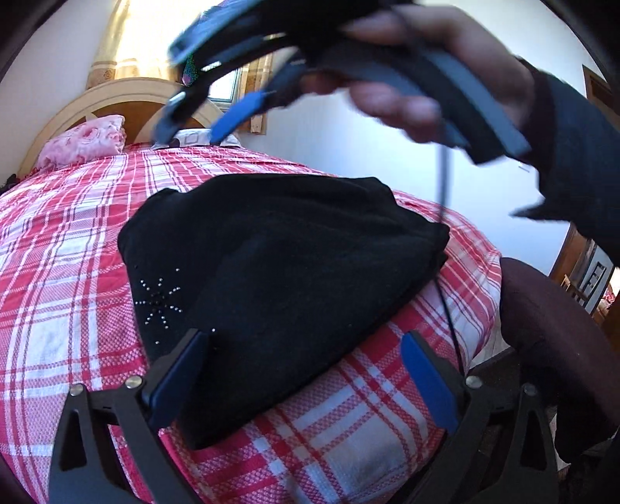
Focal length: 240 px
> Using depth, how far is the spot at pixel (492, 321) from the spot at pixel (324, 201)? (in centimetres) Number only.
28.1
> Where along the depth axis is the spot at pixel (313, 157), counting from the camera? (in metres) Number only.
2.047
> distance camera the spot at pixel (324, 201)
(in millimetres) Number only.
199
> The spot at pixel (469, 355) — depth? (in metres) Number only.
0.173
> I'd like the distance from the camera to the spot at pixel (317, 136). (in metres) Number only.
1.964
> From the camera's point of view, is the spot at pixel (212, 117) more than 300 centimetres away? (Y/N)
N.
